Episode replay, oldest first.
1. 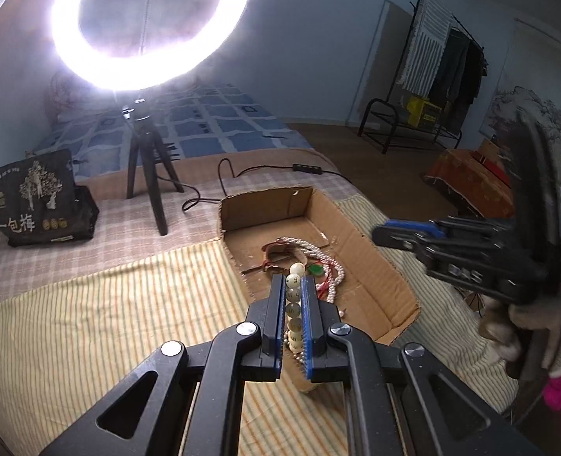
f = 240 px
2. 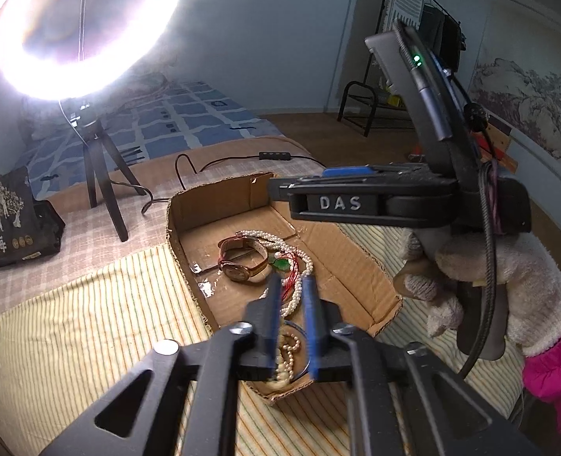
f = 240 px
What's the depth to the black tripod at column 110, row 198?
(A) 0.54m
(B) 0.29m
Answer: (B) 0.29m
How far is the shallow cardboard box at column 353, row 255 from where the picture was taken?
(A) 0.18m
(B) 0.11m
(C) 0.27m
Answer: (C) 0.27m
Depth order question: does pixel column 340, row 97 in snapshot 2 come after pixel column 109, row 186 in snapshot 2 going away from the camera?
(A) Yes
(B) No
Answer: (A) Yes
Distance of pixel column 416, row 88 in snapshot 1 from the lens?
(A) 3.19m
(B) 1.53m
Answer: (B) 1.53m
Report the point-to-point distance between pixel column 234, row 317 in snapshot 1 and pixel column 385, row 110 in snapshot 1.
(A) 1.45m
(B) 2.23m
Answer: (B) 2.23m
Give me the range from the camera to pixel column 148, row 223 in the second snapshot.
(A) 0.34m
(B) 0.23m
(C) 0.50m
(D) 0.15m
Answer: (A) 0.34m
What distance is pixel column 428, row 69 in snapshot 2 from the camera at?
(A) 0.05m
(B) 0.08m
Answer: (B) 0.08m
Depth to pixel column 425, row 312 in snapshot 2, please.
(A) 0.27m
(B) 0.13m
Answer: (A) 0.27m
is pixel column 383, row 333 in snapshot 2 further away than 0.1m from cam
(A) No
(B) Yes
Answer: (B) Yes
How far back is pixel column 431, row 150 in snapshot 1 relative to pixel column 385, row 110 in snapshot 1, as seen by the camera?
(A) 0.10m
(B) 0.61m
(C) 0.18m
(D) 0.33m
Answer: (D) 0.33m
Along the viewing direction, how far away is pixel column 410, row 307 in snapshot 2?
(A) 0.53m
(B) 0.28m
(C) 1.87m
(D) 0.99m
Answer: (B) 0.28m
